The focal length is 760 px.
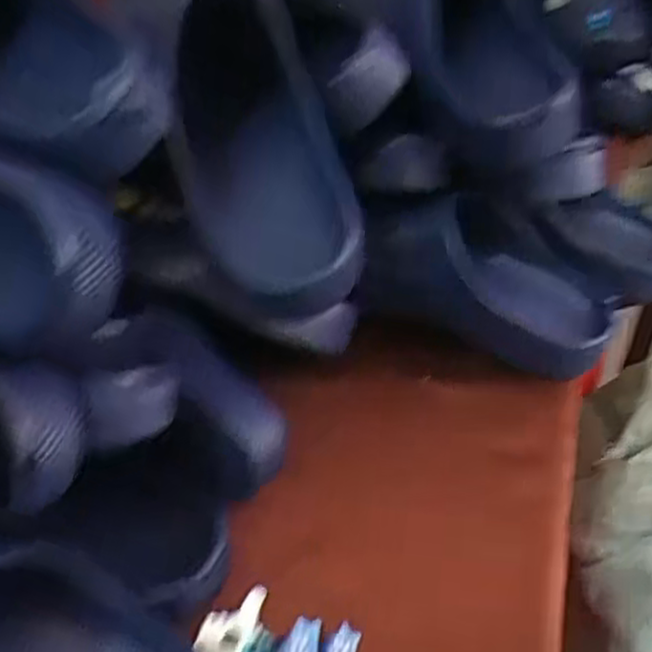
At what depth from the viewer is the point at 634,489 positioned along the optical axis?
0.82m

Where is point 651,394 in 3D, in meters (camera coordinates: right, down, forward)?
(0.393, 0.082, 0.888)

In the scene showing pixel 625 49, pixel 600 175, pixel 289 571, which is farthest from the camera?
pixel 625 49

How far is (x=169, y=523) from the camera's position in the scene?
1.570ft

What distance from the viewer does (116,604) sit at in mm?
407

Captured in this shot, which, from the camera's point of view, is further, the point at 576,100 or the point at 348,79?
the point at 348,79

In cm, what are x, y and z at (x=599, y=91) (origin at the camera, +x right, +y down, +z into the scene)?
(30.5, -26.2, 83.6)

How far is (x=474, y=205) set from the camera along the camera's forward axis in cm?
59.5

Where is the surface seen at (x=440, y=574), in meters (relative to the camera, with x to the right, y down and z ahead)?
(0.078, 0.170, 0.509)

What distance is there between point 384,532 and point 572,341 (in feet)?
0.68

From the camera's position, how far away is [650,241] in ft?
2.48

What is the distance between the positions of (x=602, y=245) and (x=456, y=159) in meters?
0.25

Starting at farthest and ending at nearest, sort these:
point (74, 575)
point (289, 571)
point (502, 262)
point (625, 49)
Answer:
1. point (625, 49)
2. point (502, 262)
3. point (289, 571)
4. point (74, 575)

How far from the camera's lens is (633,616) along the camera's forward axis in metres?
0.82

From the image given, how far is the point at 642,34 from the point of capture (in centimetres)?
87.5

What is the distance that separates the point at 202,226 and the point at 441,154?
0.623ft

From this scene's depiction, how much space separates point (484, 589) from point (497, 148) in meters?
0.30

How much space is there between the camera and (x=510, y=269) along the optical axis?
631mm

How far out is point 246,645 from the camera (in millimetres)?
449

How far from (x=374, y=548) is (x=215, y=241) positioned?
0.23 meters

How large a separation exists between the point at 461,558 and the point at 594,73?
56.4cm

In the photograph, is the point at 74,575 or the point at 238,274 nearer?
the point at 74,575

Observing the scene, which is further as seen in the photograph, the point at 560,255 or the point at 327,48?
the point at 560,255
